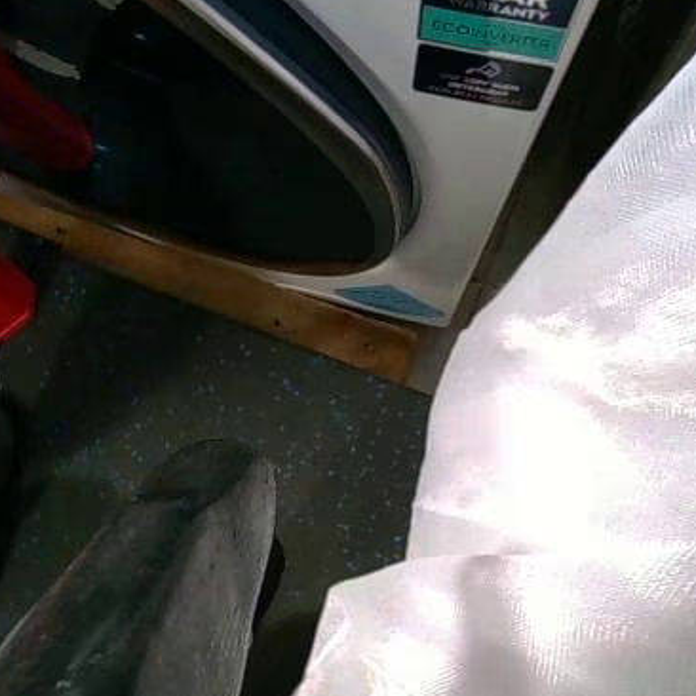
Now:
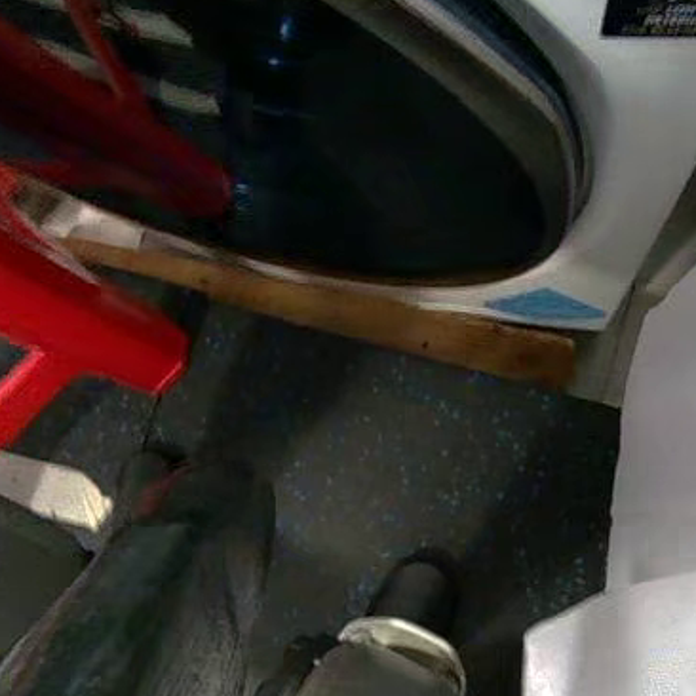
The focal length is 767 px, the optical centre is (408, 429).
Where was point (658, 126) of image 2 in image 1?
[469, 168]
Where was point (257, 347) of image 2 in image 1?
[108, 306]
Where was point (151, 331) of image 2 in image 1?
out of view
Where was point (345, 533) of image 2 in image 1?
hidden
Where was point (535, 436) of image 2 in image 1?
[368, 420]
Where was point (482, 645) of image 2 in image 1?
[300, 609]
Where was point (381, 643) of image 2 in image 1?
hidden
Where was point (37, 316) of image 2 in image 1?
out of view
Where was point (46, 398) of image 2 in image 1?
out of view
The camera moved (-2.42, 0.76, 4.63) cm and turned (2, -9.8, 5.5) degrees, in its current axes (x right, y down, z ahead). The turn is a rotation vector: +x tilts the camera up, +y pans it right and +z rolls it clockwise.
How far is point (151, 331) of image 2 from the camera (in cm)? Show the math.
In image 1: out of view, so can't triangulate
Depth ~ 64.7 cm
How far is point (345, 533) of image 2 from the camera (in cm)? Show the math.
In image 1: hidden, so can't triangulate
Depth ~ 66.2 cm
